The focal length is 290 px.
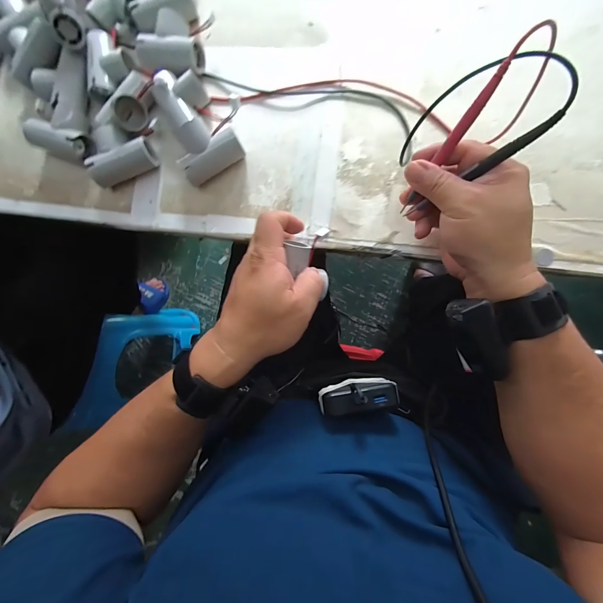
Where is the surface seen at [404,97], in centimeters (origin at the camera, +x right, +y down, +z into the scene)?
(11.7, -23.2, 33.4)

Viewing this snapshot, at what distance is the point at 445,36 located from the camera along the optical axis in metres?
0.34

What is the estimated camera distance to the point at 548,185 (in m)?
0.31

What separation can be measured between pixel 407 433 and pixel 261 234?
0.781 ft

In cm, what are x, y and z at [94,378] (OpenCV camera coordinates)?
(-47.8, 17.7, 67.8)

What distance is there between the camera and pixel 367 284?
1.06 m

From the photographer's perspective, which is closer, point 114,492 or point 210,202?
point 114,492

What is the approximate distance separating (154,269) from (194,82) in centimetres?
97.1

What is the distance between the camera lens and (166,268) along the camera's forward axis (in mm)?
1183

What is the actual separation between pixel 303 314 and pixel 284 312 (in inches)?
0.67

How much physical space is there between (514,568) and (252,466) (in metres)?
0.19

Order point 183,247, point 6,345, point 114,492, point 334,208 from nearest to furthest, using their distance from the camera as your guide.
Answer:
point 114,492 → point 334,208 → point 6,345 → point 183,247

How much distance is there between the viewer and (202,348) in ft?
0.91

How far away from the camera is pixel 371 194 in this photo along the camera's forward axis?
13.21 inches

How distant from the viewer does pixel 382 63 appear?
1.129 ft

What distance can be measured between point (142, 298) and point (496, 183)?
0.99m

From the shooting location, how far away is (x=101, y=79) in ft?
1.17

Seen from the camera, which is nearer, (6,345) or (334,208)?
(334,208)

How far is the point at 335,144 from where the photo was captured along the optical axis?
0.34 m

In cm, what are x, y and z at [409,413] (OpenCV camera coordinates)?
(12.7, 13.2, 34.5)

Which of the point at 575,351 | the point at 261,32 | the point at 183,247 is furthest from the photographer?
the point at 183,247

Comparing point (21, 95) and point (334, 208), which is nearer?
point (334, 208)

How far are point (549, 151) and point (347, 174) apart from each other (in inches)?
8.33
